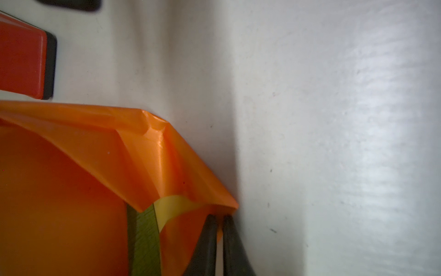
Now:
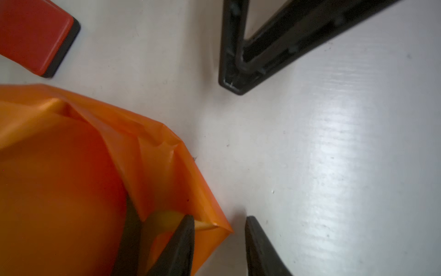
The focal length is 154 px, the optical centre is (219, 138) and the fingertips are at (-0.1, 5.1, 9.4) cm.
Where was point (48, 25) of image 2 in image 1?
[28, 48]
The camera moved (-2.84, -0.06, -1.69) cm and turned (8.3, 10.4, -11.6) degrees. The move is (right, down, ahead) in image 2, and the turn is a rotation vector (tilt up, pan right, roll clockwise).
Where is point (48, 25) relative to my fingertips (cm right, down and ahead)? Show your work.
In image 1: (28, 48)
Lens distortion: small
Without the rotation = (28, 48) rotated by (-8.3, -10.4, 11.6) degrees = (-9, 12)
Disparity in x = -9 - 48 = -57 px
Pixels from centre = -9 - 219 = -228 px
Depth = (focal length * move right - pixels from centre * move ahead) / disparity = (154 * (-2.84) - (-228) * (-1.69)) / (-57) = (-437.36 - 385.32) / (-57) = -822.68 / (-57) = 14.4 cm
Right of the camera: about -16.1 cm
Down from the camera: about -9.9 cm
Offset = (right, down, depth) - fingertips = (-16.1, -9.9, 14.4) - (-0.1, 5.1, 9.4) = (-16.0, -15.0, 5.0) cm
Between the fingers? no
